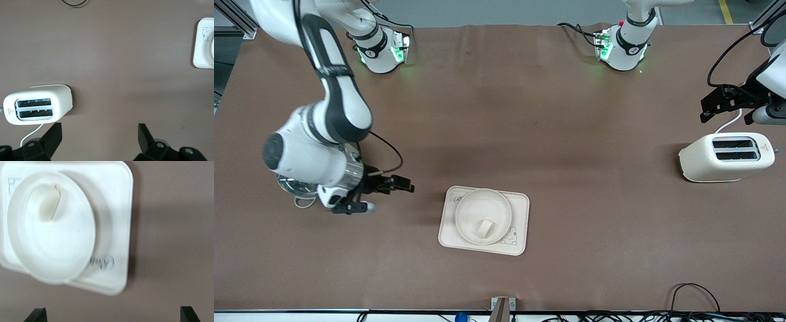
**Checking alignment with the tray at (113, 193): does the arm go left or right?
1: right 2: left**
2

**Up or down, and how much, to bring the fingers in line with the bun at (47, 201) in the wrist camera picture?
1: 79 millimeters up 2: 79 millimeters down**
1

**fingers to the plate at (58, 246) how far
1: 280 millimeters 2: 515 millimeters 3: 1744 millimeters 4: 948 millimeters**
1

